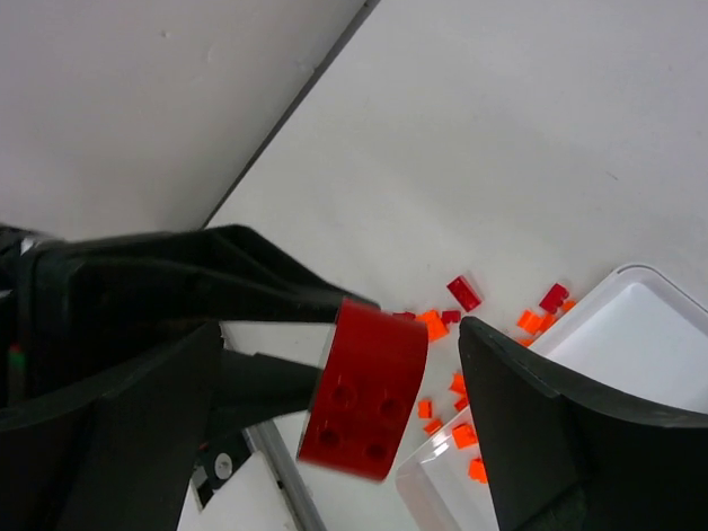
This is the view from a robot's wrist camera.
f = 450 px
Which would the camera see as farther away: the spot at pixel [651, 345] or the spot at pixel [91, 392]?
the spot at pixel [651, 345]

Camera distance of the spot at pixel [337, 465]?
The spot at pixel [337, 465] sits about 152 millimetres away.

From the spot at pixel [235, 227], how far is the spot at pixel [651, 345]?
305 millimetres or so.

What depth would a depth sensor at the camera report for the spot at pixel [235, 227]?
Estimated at 207 millimetres.

